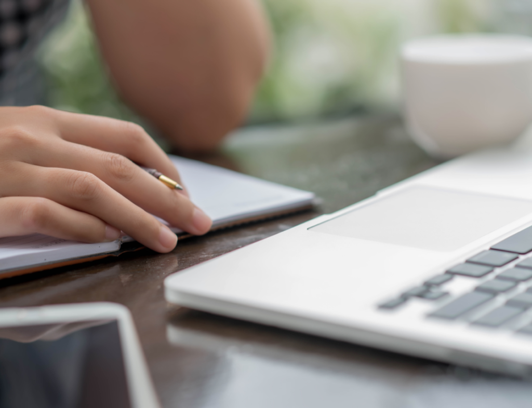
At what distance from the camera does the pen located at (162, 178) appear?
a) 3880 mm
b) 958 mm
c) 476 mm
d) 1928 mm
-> c
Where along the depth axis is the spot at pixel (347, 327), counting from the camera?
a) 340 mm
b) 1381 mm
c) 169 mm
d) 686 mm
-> a
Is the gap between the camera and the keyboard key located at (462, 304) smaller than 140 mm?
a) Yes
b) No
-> b
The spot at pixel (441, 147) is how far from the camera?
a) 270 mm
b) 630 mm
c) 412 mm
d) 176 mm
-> b
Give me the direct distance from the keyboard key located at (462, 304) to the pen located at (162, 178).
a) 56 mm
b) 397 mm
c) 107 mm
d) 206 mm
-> d
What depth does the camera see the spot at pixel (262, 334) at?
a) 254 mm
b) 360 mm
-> b
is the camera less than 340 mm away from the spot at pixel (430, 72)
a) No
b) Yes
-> a
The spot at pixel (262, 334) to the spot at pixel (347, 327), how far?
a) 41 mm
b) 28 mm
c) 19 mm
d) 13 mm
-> a
